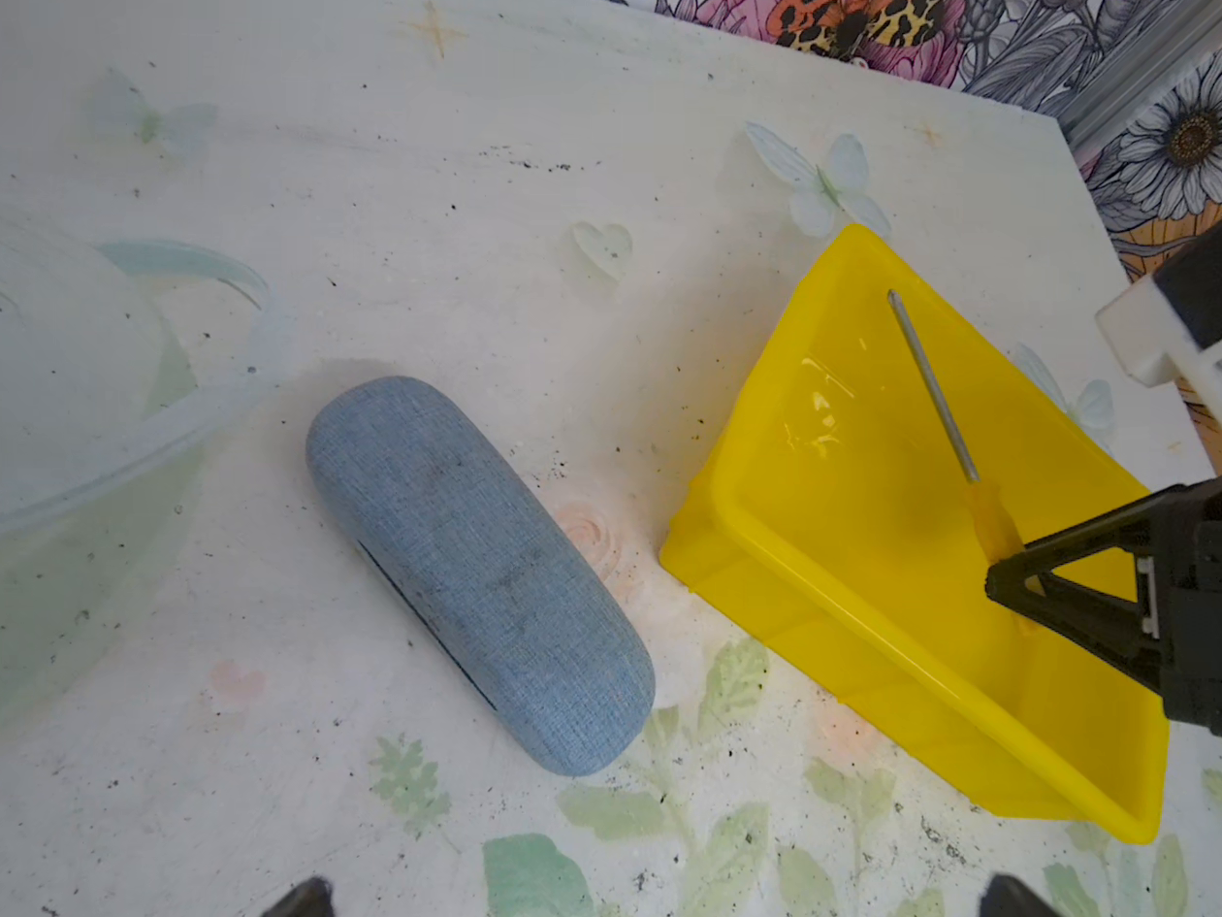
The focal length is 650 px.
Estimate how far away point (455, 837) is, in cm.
23.8
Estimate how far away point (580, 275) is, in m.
0.337
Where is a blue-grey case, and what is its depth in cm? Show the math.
Location: (473, 572)
Edges: (340, 395), (630, 743)
Span in the image = sqrt((630 - 340)^2 + (743 - 395)^2) = 453 px
Physical span: about 16.0 cm
Depth = focal length * physical span / span in the image = 650 * 16.0 / 453 = 23.0 cm
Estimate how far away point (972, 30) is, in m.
0.530
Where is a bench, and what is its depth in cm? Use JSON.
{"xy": [357, 188], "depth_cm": 29.8}
